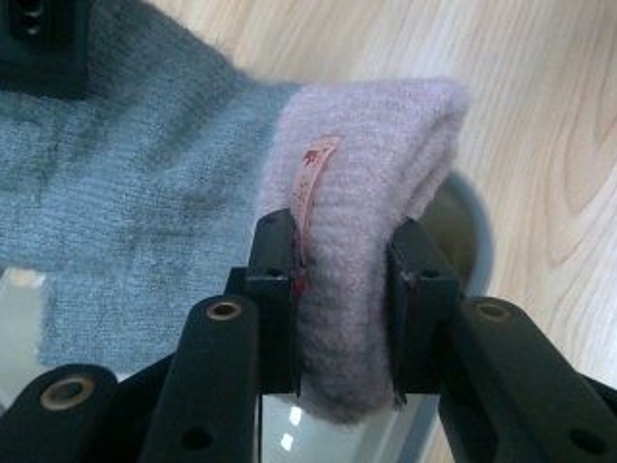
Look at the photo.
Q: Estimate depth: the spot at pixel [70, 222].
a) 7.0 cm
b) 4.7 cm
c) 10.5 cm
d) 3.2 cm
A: c) 10.5 cm
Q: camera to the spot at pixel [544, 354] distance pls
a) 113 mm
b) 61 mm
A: b) 61 mm
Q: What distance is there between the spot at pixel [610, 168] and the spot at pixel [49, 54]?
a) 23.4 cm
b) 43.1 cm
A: a) 23.4 cm
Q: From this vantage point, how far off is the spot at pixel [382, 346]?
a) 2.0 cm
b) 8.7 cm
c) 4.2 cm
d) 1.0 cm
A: b) 8.7 cm
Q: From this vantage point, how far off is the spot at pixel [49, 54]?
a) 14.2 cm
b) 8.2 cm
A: b) 8.2 cm
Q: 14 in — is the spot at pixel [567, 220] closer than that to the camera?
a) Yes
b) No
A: a) Yes
